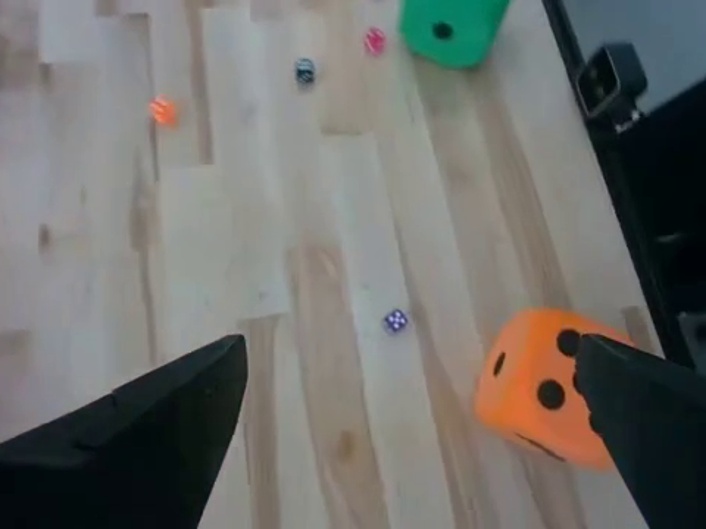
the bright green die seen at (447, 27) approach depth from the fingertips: 32.9 cm
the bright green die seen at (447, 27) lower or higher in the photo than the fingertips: Higher
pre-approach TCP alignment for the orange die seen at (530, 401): Right by 7.8 cm, down by 10.6 cm
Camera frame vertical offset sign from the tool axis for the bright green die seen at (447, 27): Up
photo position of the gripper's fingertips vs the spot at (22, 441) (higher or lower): Higher
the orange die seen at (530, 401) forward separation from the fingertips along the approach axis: 12.8 cm
